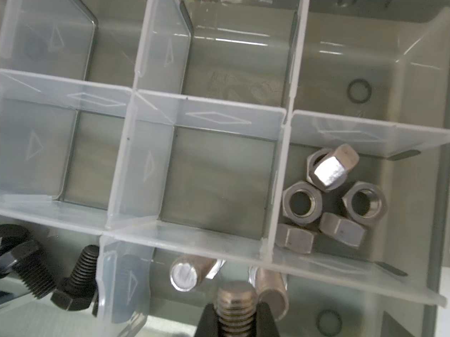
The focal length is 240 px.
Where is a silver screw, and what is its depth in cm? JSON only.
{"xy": [237, 297], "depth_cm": 7.9}
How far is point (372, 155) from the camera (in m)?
0.150
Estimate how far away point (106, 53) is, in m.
0.171
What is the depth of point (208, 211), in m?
0.159
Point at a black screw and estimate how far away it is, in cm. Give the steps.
Location: (21, 260)
Opposite edges: (12, 248), (42, 296)
Apparent size = sqrt((42 - 12)^2 + (296 - 248)^2) = 57 px
Physical size: about 3.4 cm
Depth = focal length * physical size / apparent size = 240 * 3.4 / 57 = 14.3 cm
